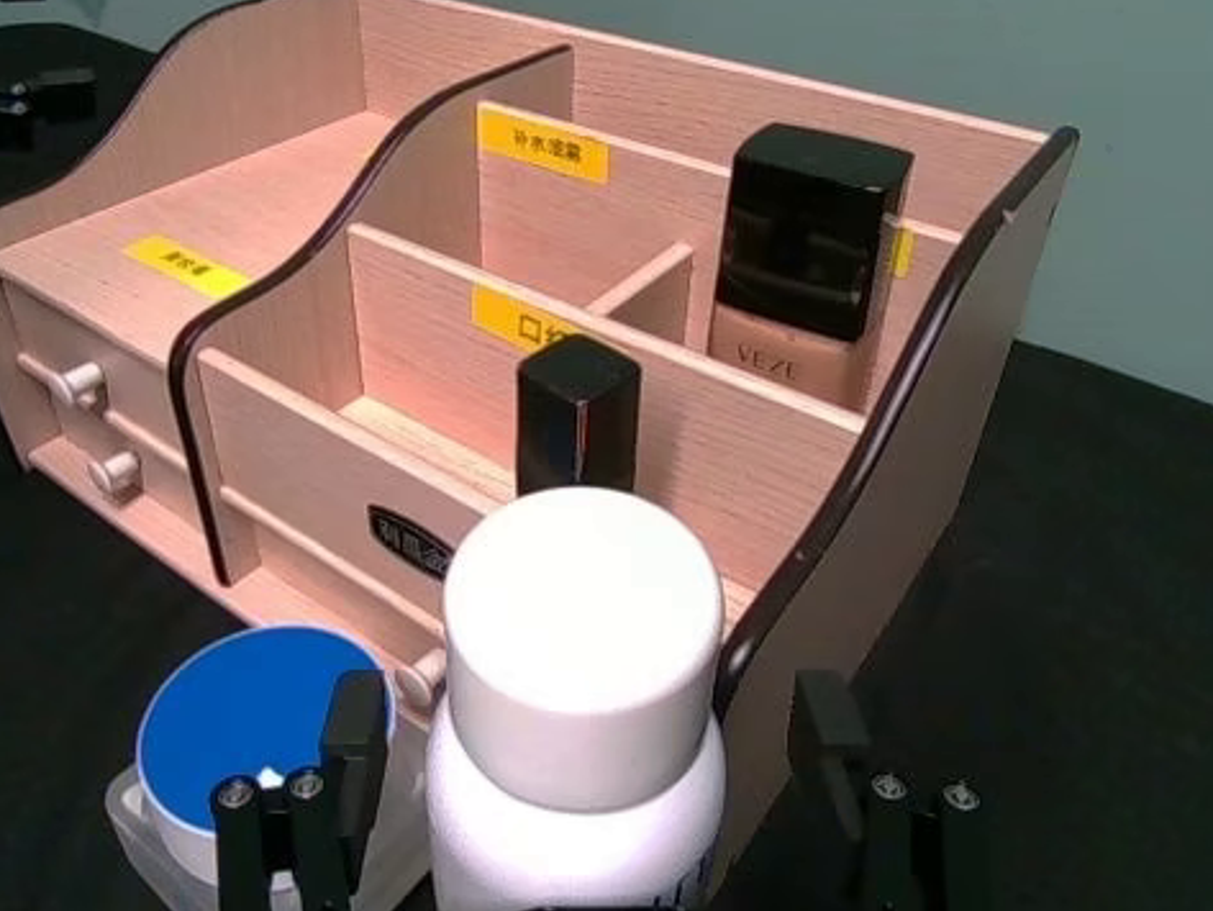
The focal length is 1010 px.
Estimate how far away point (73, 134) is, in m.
0.631
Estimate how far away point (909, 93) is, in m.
0.436
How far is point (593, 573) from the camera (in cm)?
12.6
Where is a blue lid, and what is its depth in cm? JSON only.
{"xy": [244, 704], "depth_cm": 22.1}
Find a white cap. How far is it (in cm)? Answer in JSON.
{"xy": [585, 612], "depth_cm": 12.2}
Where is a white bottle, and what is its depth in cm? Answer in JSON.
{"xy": [575, 740], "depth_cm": 11.7}
